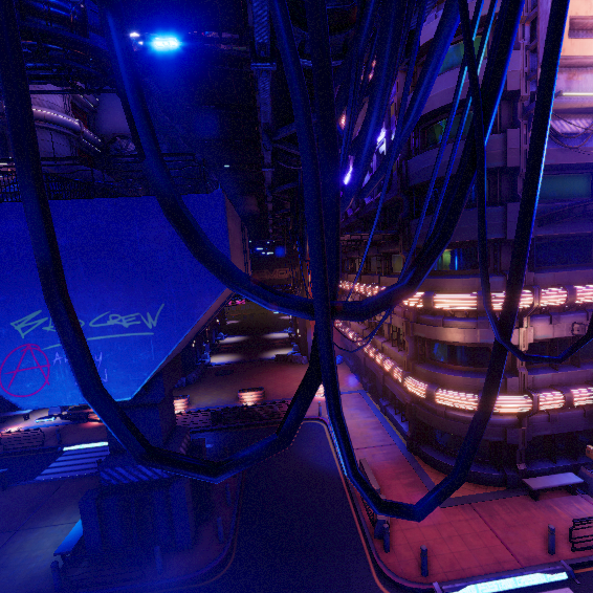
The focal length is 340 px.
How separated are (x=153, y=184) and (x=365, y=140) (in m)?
2.84

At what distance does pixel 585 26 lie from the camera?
41.2 feet

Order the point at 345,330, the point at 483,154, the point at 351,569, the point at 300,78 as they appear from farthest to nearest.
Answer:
1. the point at 345,330
2. the point at 351,569
3. the point at 483,154
4. the point at 300,78

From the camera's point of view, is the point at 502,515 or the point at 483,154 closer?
the point at 483,154

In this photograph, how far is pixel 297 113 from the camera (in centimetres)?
141

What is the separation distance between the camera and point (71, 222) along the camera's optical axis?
10126 mm

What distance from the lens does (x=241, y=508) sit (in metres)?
15.9

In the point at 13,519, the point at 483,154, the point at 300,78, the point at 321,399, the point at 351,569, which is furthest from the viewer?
the point at 321,399

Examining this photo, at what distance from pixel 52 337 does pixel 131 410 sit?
194 inches

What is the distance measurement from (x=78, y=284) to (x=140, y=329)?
7.21ft

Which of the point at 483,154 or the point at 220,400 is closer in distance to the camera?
the point at 483,154

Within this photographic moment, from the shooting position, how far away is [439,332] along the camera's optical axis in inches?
635

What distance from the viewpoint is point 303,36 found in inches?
182

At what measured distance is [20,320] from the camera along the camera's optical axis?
33.6ft

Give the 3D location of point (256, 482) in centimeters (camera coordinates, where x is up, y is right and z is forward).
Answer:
(-1001, -213, 1780)

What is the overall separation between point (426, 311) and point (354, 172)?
13928 millimetres

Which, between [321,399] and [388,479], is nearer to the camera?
[388,479]

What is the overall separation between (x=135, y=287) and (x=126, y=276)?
16.8 inches

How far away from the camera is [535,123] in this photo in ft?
5.36

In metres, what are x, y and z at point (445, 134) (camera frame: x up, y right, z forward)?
(1.06, 0.98, 2.19)

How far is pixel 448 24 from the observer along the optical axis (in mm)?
2203

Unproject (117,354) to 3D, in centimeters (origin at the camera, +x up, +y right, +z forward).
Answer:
(-180, -546, 1051)

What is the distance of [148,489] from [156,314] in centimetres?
809
